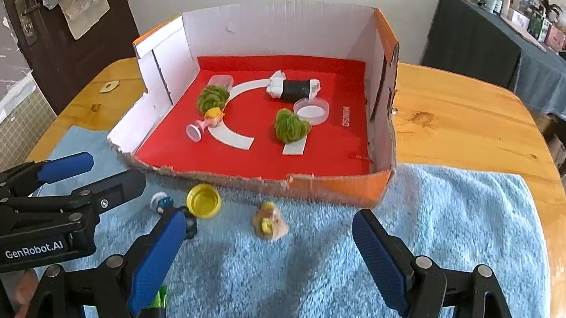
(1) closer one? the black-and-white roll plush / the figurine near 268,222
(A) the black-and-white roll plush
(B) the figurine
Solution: B
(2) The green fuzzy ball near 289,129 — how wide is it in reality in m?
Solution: 0.034 m
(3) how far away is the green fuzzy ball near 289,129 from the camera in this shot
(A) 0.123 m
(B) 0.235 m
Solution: B
